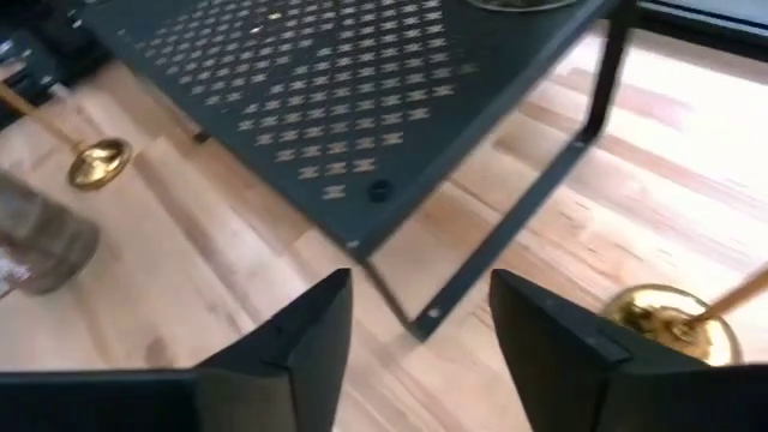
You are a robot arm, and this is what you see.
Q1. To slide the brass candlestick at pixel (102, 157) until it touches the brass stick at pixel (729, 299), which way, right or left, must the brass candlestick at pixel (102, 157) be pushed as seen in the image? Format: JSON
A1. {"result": "right"}

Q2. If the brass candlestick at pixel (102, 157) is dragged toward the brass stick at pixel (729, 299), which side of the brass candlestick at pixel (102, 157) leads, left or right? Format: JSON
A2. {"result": "right"}

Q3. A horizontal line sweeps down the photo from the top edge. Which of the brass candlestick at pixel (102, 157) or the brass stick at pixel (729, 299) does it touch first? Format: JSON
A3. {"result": "the brass candlestick"}

